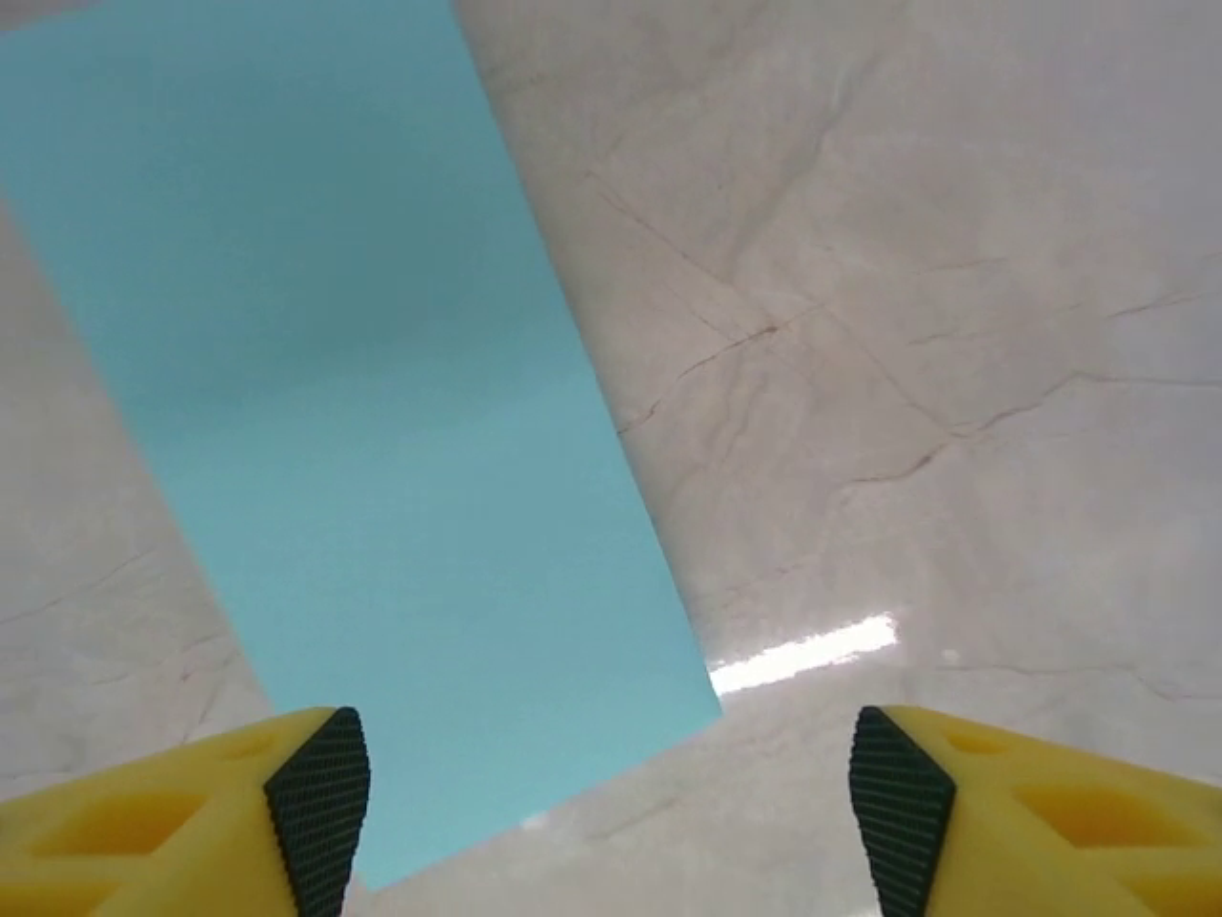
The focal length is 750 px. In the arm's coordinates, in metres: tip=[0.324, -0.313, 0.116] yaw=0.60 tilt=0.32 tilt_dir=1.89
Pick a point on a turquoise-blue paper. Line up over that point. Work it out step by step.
Turquoise-blue paper: pixel (264, 195)
Going straight down, the gripper lands at: (569, 559)
Gap right in the image ≈ -0.064 m
Gap up in the image ≈ 0.081 m
Image right, in the arm's axes = (cos(yaw), sin(yaw)) = (cos(0.60), sin(0.60)) = (0.825, 0.565)
Image up, in the arm's axes = (-sin(yaw), cos(yaw)) = (-0.565, 0.825)
Move = gap right · image right + gap up · image up = -0.064 · (0.825, 0.565) + 0.081 · (-0.565, 0.825) = (-0.099, 0.031) m
Goal = tip + move = (0.324, -0.313) + (-0.099, 0.031) = (0.225, -0.282) m
Distance to move = √((-0.099)² + 0.031²) = 0.104 m
Already lined up (within 0.02 m)? 0.104 ≥ 0.02, so no
